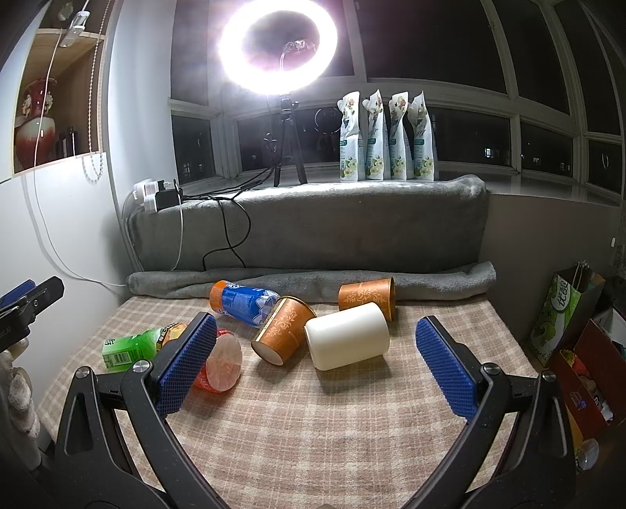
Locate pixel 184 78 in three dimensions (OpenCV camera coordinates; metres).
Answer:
(-0.561, -0.727, 0.737)

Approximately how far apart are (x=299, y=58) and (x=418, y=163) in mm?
376

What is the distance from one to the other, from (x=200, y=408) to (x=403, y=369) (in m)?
0.265

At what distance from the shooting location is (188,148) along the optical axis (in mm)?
904

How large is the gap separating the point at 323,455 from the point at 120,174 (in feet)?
2.476

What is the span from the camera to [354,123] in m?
0.498

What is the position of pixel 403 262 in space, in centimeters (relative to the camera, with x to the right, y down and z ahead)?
(16.8, 2.9, 43.4)

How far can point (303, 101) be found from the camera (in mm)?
1019

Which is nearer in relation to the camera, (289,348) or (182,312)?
(289,348)

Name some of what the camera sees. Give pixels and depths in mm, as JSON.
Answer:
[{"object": "rolled grey towel", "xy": [430, 276], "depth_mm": 388}, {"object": "cream cup", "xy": [348, 336], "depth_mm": 267}, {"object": "checked tablecloth", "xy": [313, 430], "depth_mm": 203}, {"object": "orange patterned paper cup", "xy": [283, 331], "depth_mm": 298}]

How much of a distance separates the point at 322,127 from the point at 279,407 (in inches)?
45.85

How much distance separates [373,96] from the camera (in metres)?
0.505

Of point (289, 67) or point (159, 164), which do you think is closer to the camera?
point (289, 67)

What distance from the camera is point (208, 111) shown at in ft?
3.094

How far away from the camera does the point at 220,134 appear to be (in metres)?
1.062

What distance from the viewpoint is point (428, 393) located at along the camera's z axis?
225 millimetres

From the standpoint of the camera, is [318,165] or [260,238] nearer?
[260,238]

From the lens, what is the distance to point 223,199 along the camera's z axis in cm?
44.6
